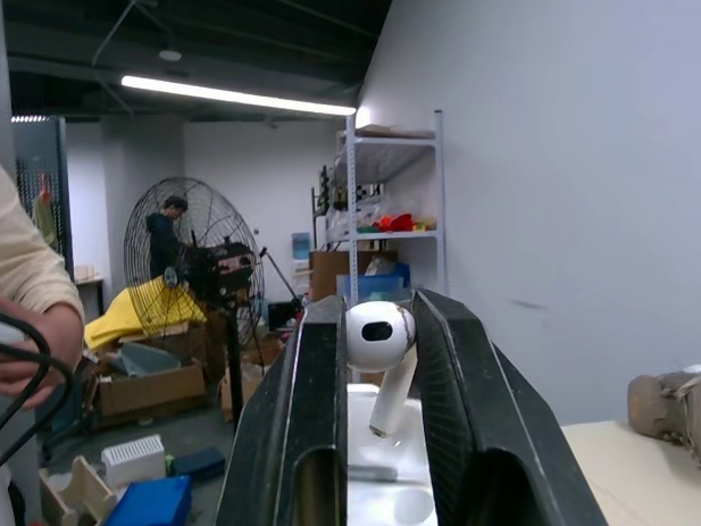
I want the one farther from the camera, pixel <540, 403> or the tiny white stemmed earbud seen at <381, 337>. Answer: tiny white stemmed earbud seen at <381, 337>
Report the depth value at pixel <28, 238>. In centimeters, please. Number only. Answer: 55.1
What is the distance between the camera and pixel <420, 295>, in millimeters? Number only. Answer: 93
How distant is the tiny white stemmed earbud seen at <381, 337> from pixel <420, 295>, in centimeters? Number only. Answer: 1.3
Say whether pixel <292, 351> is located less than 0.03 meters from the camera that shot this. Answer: no
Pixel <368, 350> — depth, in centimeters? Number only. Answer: 9.6
